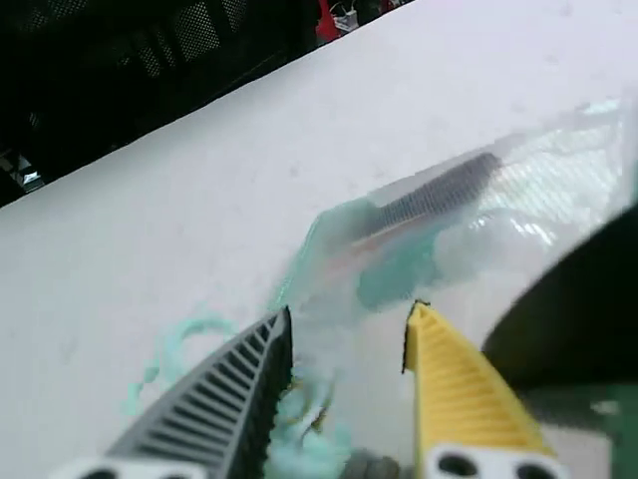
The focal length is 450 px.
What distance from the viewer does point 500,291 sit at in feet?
0.822

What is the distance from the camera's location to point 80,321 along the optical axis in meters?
0.301

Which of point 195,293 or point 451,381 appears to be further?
point 195,293

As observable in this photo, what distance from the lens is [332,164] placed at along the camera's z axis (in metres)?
0.354

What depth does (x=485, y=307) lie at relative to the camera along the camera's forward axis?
247mm

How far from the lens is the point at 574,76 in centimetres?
36.7

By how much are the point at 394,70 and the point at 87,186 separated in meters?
0.298

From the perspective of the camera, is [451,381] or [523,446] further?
[451,381]

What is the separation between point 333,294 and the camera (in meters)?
0.273

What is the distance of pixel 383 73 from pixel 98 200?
0.914 feet

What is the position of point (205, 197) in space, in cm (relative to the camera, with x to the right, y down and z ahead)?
(-9.0, -3.5, 35.8)

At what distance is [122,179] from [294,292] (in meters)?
0.214

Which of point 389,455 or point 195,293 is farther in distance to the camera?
point 195,293

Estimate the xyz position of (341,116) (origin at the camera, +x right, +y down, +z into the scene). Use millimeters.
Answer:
(19, -109, 393)

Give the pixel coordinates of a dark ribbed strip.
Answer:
(439,190)

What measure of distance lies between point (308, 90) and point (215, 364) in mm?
368

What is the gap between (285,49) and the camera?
62.5cm

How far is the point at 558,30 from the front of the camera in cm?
41.4
